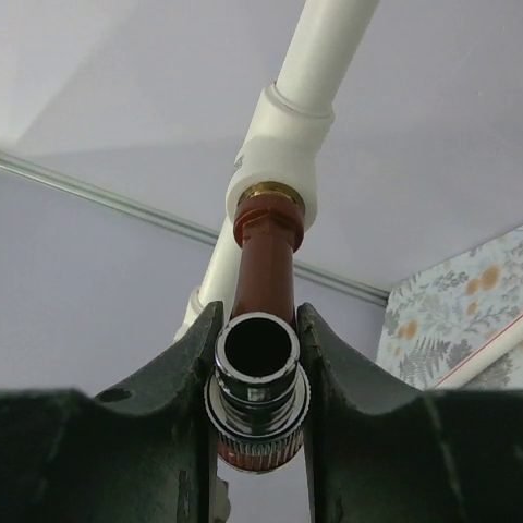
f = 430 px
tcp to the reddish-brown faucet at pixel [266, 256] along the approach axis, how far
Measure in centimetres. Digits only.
0.7
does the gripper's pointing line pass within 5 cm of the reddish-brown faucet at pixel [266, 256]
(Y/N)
Y
